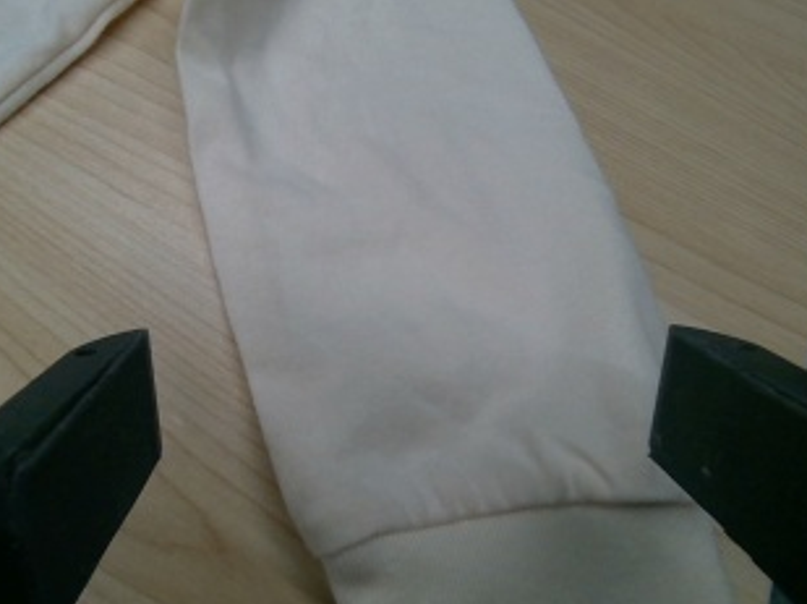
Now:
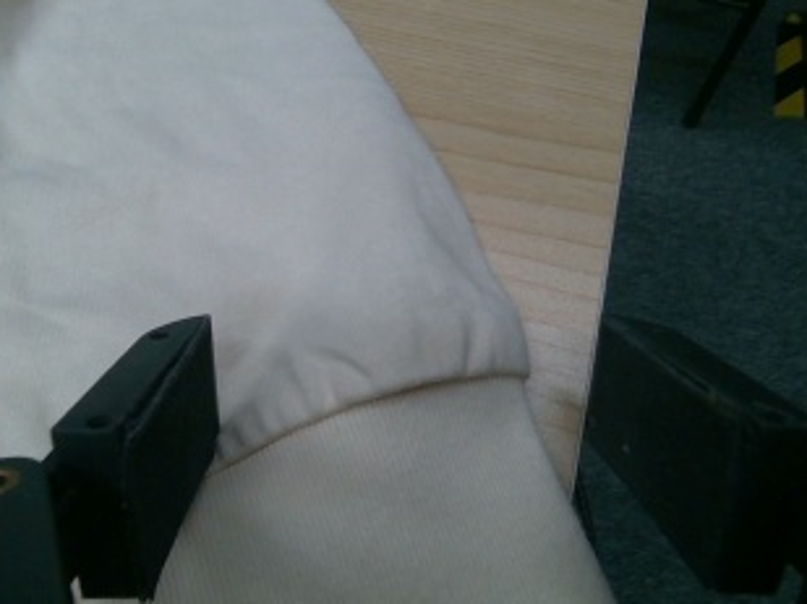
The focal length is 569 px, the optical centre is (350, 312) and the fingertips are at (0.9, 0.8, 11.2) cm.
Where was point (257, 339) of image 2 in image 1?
[489, 403]
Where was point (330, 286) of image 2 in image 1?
[560, 372]
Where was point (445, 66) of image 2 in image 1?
[667, 181]
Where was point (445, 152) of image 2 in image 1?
[665, 269]
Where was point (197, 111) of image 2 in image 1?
[437, 160]
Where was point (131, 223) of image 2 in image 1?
[377, 260]
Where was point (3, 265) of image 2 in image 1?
[262, 272]
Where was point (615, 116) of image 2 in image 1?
out of view
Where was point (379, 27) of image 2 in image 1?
[611, 122]
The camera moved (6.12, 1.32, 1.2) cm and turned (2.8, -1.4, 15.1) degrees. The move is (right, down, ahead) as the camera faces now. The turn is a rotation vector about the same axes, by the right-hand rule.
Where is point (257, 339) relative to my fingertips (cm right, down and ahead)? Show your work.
Same point in image 1: (489, 403)
Lens distortion: small
Corrected for the turn = (489, 403) rotated by (-2.8, 1.4, -15.1) degrees = (528, 390)
Disparity in x = 528 - 257 = 271 px
Pixels from centre = 528 - 350 = 178 px
Depth = (focal length * move right - pixels from centre * move ahead) / disparity = (569 * 6.12 - 178 * 1.2) / 271 = (3482.28 - 213.6) / 271 = 3268.68 / 271 = 12.1 cm
Right of the camera = (x - centre x) * depth / focal length = (257 - 350) * 12.1 / 569 = -2.0 cm
Down from the camera = (y - centre y) * depth / focal length = (339 - 312) * 12.1 / 569 = 0.6 cm
Offset = (right, down, depth) - fingertips = (-2.0, 0.6, 12.1) - (0.9, 0.8, 11.2) = (-2.9, -0.2, 0.9) cm
Between the fingers? maybe
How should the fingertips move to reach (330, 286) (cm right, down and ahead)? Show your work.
Same point in image 1: (560, 372)
Lens distortion: small
Corrected for the turn = (560, 372) rotated by (-2.8, 1.4, -15.1) degrees = (589, 341)
Disparity in x = 589 - 330 = 259 px
Pixels from centre = 589 - 350 = 239 px
Depth = (focal length * move right - pixels from centre * move ahead) / disparity = (569 * 6.12 - 239 * 1.2) / 259 = (3482.28 - 286.8) / 259 = 3195.48 / 259 = 12.3 cm
Right of the camera = (x - centre x) * depth / focal length = (330 - 350) * 12.3 / 569 = -0.4 cm
Down from the camera = (y - centre y) * depth / focal length = (286 - 312) * 12.3 / 569 = -0.6 cm
Offset = (right, down, depth) - fingertips = (-0.4, -0.6, 12.3) - (0.9, 0.8, 11.2) = (-1.3, -1.4, 1.1) cm
Between the fingers? maybe
